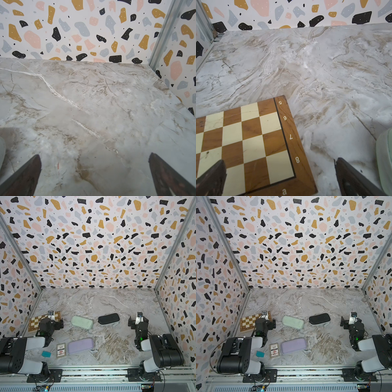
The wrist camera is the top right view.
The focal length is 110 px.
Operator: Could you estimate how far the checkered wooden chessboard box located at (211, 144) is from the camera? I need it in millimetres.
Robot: 126 millimetres
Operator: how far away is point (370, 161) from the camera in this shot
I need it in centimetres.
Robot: 15.3 centimetres
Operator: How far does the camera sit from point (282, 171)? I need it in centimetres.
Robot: 11.5 centimetres
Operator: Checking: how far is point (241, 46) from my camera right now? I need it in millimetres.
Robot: 316 millimetres
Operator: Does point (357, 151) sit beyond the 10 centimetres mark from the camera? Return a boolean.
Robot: true
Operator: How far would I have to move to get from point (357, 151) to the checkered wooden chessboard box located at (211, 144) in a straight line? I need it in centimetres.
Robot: 19.4 centimetres
